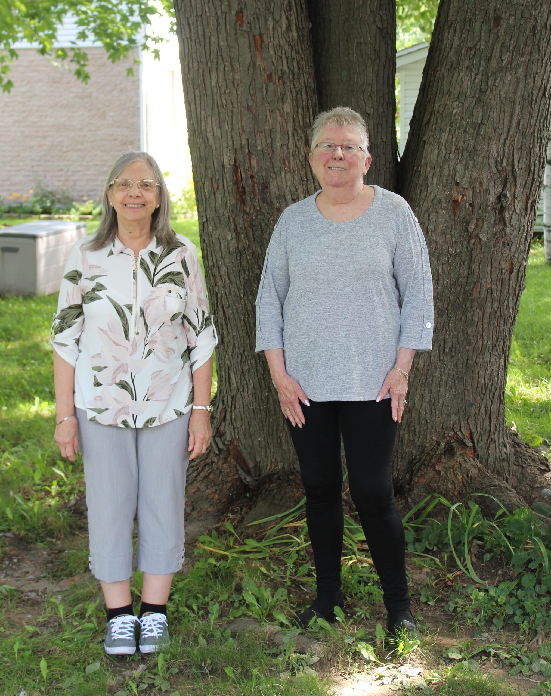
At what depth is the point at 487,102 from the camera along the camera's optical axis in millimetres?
3152

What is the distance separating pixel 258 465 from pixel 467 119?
2.05 metres

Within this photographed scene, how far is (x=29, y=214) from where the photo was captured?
16.3m

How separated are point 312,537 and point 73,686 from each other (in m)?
1.06

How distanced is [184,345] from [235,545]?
1.26 m

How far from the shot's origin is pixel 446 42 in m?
3.22

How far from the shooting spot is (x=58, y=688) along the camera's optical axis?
261cm

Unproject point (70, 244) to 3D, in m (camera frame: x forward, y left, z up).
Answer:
(9.79, 2.94, 1.49)

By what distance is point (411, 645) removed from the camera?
103 inches

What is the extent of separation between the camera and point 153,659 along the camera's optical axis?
2711 mm

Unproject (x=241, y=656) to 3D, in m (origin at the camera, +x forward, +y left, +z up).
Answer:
(2.68, 0.13, -1.21)

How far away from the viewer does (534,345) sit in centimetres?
628

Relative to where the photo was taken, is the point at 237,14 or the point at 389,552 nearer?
the point at 389,552

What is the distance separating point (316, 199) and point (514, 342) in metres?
4.23

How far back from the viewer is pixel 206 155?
3320mm

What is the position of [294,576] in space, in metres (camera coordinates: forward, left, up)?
(3.20, -0.09, -1.07)

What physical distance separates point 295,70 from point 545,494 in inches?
90.9

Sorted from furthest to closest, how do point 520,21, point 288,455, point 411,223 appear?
point 288,455, point 520,21, point 411,223

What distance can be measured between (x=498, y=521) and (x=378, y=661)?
3.65 ft

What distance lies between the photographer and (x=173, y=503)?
2.73 meters

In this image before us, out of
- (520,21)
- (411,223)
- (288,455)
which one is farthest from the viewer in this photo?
(288,455)

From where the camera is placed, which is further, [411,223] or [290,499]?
[290,499]

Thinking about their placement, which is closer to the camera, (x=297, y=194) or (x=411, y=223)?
(x=411, y=223)
